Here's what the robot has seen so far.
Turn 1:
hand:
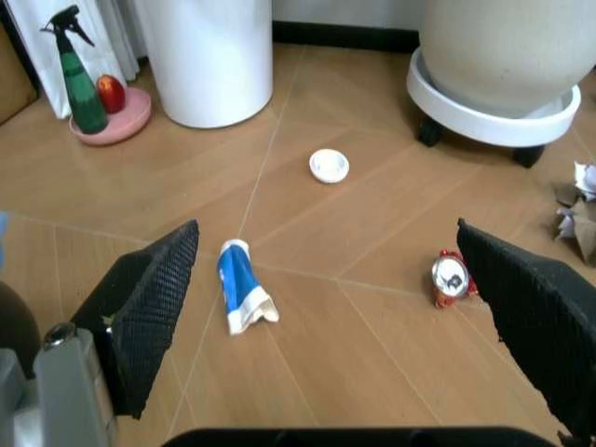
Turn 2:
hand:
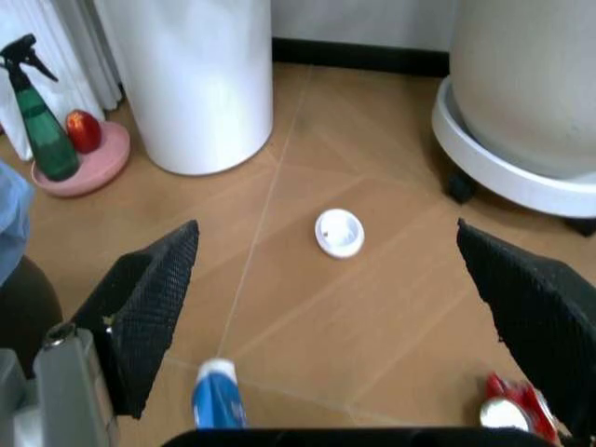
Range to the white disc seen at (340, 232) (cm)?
~57.2 centimeters.
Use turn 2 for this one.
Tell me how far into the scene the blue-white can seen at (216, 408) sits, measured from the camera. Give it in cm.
~36.3 centimeters.
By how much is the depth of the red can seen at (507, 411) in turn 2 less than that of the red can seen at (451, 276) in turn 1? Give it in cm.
12.8 centimeters.
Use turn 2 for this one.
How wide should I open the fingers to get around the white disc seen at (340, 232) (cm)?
~9.4 centimeters.
